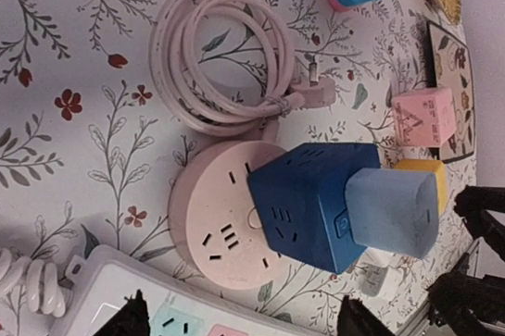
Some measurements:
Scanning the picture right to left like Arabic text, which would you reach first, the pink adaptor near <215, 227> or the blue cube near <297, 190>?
the blue cube
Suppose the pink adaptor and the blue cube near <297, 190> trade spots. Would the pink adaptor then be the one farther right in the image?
yes
